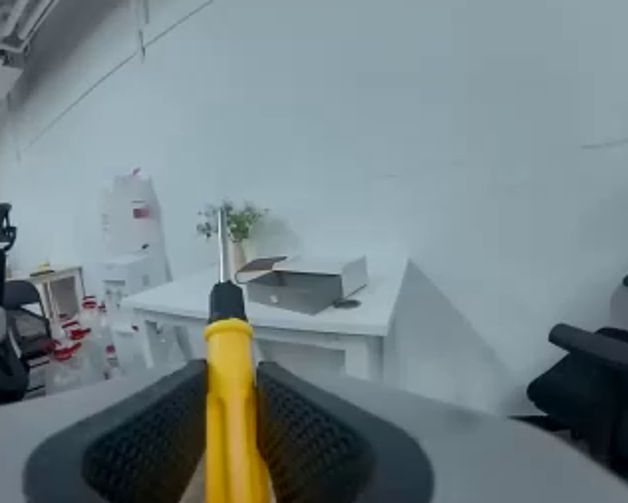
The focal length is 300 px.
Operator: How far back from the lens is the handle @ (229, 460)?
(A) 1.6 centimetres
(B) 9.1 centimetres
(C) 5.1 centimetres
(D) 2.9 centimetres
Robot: (B) 9.1 centimetres
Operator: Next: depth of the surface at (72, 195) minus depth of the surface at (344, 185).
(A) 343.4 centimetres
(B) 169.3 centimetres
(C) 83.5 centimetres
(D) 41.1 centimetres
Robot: (C) 83.5 centimetres
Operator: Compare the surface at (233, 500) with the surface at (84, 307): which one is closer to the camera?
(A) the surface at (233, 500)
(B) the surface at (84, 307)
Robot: (A) the surface at (233, 500)
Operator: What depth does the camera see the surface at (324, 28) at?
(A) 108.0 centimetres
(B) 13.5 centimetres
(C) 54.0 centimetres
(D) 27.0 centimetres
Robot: (A) 108.0 centimetres
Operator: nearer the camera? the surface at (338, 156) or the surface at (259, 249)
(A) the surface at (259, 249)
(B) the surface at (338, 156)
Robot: (B) the surface at (338, 156)
